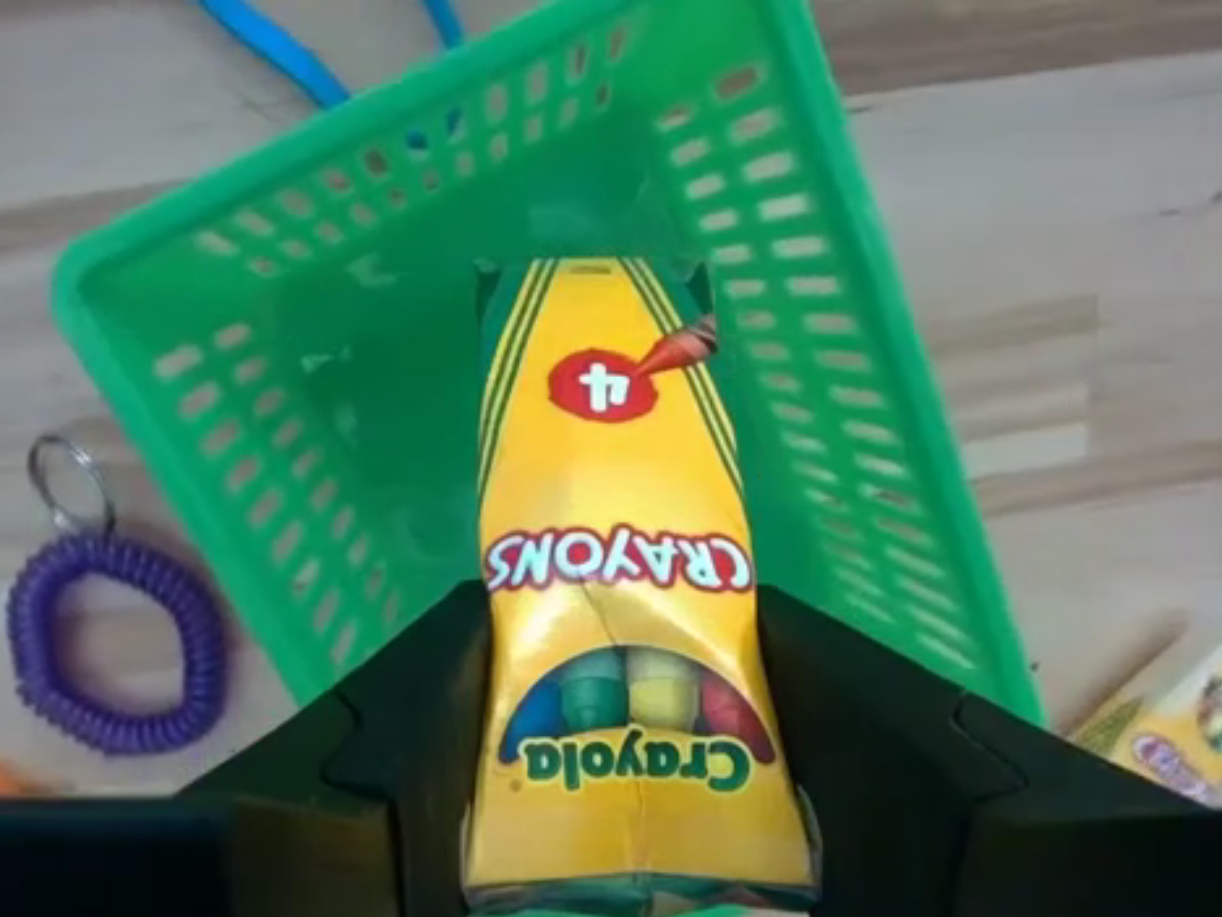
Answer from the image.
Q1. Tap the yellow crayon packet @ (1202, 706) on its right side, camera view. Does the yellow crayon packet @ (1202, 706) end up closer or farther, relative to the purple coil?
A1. Closer.

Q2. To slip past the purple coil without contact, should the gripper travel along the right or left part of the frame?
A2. Right.

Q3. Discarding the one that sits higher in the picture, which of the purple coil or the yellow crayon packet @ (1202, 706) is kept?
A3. The yellow crayon packet.

